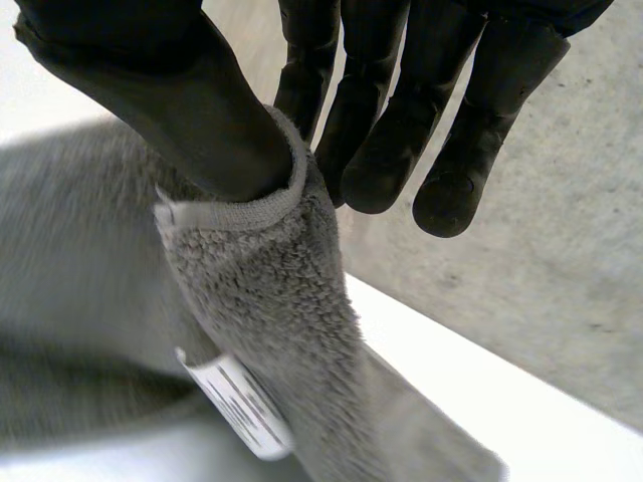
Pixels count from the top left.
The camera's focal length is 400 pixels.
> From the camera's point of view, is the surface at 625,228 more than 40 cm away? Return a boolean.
true
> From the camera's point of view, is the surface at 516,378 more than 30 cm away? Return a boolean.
true
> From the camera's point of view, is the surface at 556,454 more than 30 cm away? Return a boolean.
true
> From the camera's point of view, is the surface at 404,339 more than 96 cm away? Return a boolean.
false
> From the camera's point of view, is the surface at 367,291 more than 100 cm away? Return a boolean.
false
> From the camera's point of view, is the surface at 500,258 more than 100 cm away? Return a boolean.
false
